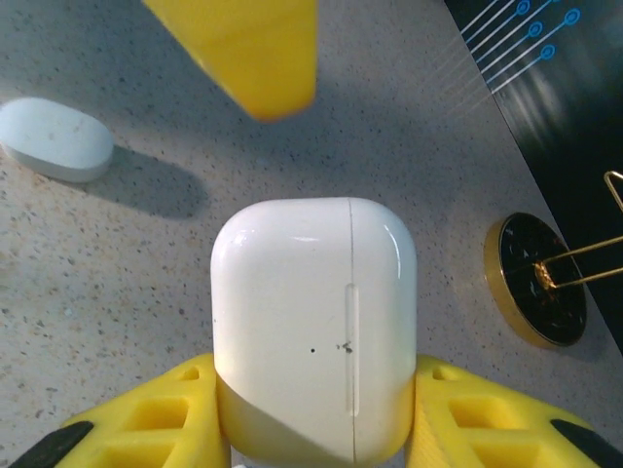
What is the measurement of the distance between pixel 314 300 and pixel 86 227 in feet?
0.700

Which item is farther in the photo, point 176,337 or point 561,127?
point 561,127

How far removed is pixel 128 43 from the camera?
294mm

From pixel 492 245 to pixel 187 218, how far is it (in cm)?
32.1

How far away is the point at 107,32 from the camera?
0.948 feet

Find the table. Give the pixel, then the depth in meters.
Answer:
(118,293), 0.230 meters

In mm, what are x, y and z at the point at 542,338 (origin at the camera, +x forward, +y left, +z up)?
(390, -237, -104)

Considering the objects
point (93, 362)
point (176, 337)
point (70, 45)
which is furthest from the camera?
point (70, 45)

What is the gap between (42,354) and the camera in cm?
20.2

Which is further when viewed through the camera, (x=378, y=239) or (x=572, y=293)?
(x=572, y=293)

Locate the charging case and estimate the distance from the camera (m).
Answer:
(313,303), 0.075 m

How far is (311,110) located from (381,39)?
0.598 ft

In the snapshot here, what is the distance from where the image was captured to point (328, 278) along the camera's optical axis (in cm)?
7.5

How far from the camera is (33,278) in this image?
0.212 meters

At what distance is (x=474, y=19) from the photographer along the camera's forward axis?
0.571m

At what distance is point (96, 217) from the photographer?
23.9cm

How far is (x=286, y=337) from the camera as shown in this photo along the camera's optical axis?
75mm

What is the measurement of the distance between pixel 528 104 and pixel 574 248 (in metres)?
0.210

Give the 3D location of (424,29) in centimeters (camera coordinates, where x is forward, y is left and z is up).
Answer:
(53.6, -15.9, 29.5)
